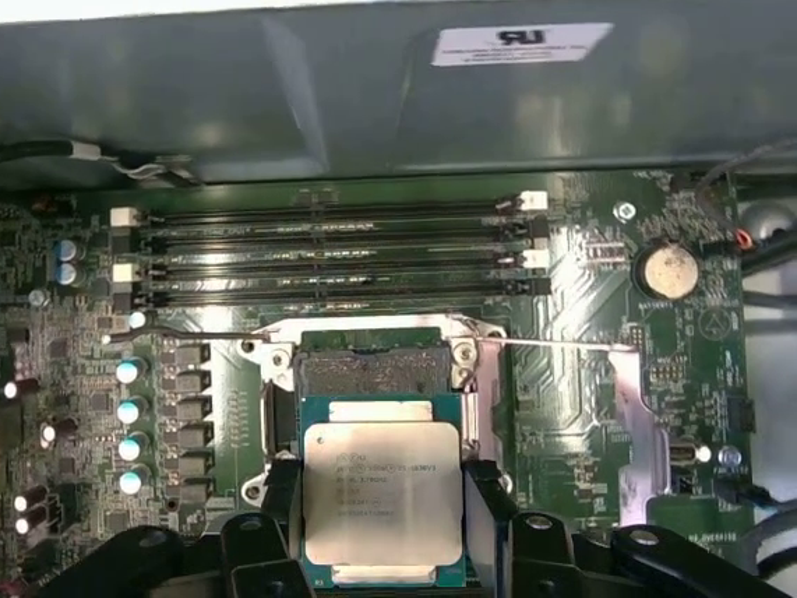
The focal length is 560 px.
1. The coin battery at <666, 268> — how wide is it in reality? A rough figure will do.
2 centimeters
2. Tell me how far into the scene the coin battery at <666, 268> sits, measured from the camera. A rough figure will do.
20 centimeters
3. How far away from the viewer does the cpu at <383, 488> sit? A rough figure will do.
15 centimeters
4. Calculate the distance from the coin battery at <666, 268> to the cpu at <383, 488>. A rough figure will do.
14 centimeters
